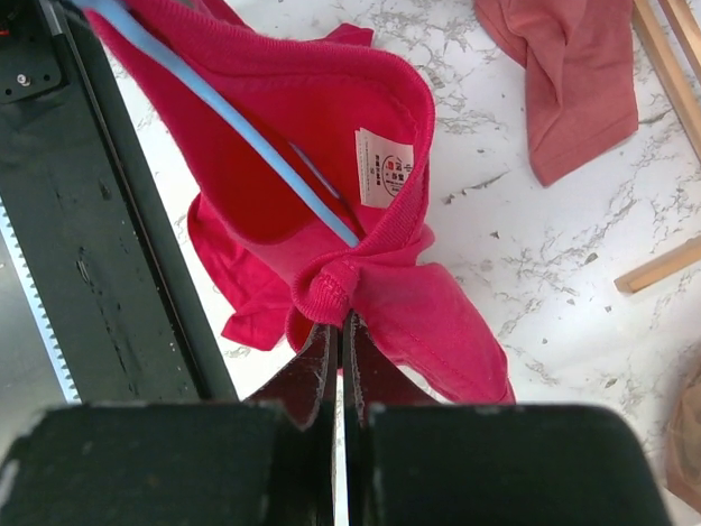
| the spot at (86, 34) z distance from camera | 43.7 cm |
| lens-to-spot at (129, 182) distance | 44.2 cm |
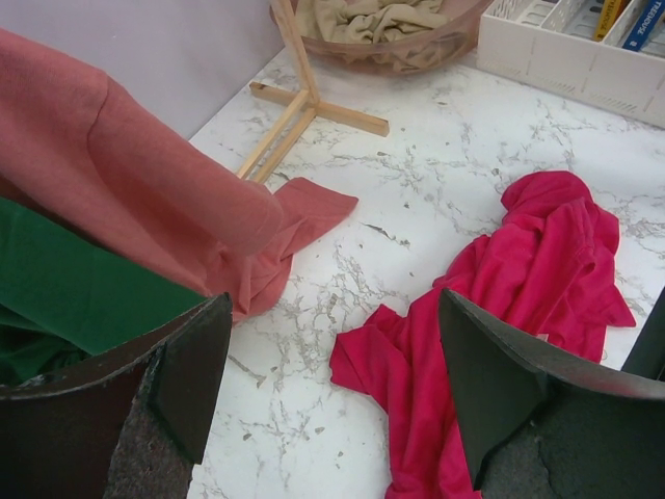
| the spot at (367, 80) z distance from camera | 68.4 cm |
| lens-to-spot at (552, 198) distance | 48.8 cm |
